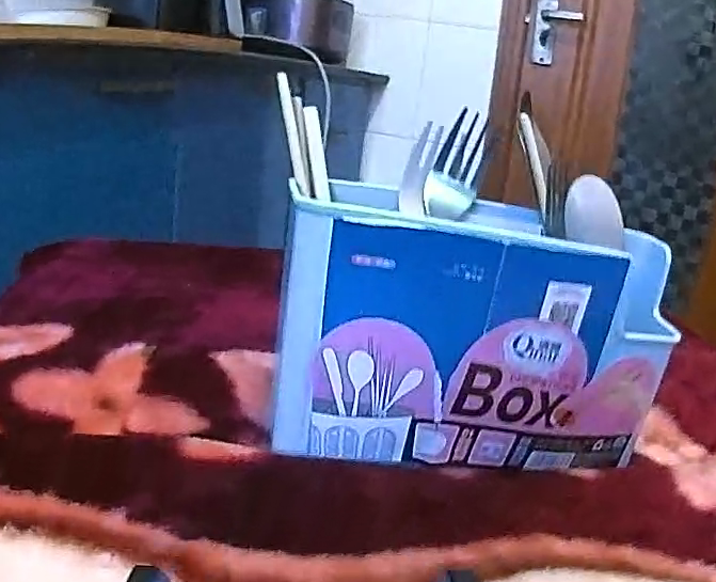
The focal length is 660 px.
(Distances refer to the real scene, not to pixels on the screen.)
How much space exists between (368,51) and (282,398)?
1444mm

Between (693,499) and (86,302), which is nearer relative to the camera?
(693,499)

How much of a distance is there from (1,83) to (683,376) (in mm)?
676

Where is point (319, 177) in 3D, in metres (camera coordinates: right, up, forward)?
(-0.017, 0.051, 0.295)

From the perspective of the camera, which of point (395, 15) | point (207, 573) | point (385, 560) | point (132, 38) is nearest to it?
point (207, 573)

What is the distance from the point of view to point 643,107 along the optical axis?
136.7cm

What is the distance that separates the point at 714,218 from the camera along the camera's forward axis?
1369 mm

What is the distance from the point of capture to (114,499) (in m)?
0.230

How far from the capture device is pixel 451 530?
240 mm

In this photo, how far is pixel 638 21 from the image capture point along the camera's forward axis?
1.317 meters

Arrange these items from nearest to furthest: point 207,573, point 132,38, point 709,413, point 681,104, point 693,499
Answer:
point 207,573
point 693,499
point 709,413
point 132,38
point 681,104

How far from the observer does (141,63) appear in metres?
0.789

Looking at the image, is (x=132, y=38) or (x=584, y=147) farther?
(x=584, y=147)

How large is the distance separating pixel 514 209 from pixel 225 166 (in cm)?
80.0

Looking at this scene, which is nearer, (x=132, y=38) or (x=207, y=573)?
(x=207, y=573)

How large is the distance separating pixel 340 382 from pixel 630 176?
1.350 meters

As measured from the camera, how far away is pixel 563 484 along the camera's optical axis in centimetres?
28.4

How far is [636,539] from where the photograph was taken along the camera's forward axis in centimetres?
24.8

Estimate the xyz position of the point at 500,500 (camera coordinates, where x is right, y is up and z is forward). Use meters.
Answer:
(0.062, -0.087, 0.267)

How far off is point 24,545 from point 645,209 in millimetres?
1486

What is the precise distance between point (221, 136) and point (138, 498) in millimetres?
861

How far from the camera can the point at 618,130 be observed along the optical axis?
1.397 meters

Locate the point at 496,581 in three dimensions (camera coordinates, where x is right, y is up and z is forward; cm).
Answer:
(5.1, -10.1, 21.4)
